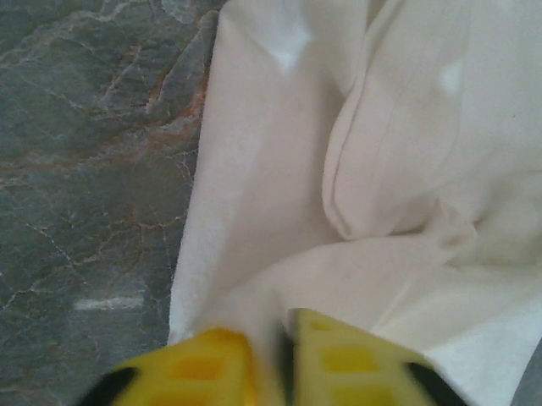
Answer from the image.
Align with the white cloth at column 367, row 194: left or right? Right.
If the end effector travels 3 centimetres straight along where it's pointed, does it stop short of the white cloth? Yes.
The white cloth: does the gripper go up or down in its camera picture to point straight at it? Up.
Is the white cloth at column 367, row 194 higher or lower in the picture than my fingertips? Higher.
